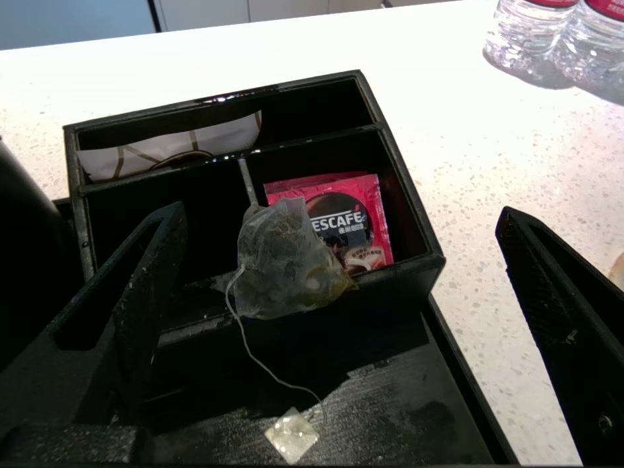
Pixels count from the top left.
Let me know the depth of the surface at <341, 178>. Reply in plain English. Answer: It's about 250 mm away.
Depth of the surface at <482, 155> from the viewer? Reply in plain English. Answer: Roughly 353 mm.
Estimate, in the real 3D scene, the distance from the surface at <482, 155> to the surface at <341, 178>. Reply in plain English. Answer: I get 162 mm.
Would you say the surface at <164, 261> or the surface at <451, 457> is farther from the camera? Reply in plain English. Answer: The surface at <451, 457> lies farther out.
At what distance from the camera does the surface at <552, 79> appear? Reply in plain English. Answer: Depth: 416 mm.
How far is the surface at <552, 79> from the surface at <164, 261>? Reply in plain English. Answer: I'd say 436 mm.
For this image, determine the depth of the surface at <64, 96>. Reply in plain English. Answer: I'd estimate 363 mm.
